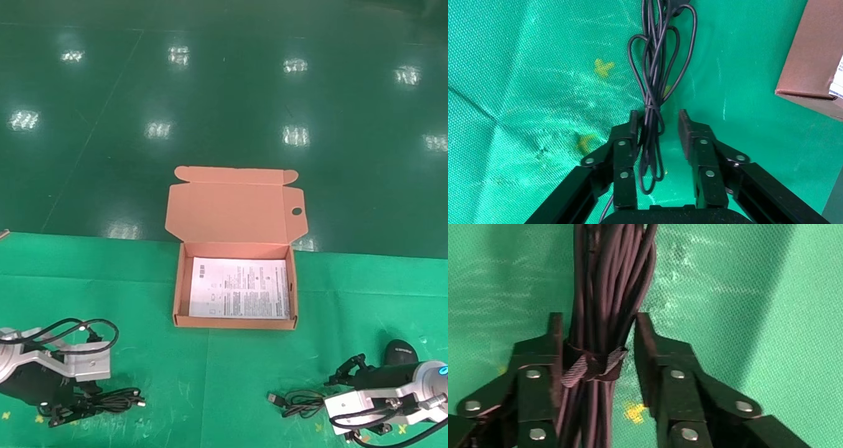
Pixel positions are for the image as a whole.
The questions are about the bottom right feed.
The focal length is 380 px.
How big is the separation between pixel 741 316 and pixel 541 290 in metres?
0.10

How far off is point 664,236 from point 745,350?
2.68 inches

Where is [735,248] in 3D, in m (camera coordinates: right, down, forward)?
(0.040, -0.040, 0.180)

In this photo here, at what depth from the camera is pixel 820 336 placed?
198mm

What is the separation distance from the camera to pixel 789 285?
189 millimetres

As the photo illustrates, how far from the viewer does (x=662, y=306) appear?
18.1cm

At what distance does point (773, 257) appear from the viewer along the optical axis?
0.18 metres

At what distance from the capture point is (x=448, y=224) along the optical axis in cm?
15.6

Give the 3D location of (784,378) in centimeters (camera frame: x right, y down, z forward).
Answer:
(6.7, 2.1, 20.0)

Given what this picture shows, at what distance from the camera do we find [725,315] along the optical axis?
0.19 meters

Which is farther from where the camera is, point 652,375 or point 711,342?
point 711,342

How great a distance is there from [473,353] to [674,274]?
102mm

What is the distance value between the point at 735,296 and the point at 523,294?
99 millimetres

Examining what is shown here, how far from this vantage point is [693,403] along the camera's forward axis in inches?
4.34

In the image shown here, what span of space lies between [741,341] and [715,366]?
17 millimetres

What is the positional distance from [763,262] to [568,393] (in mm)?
107

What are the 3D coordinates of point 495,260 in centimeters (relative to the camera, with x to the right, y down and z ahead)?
(-6.8, -3.4, 16.3)

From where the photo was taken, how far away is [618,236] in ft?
0.47

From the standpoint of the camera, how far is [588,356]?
15.0 centimetres

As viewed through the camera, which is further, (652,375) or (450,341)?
(450,341)
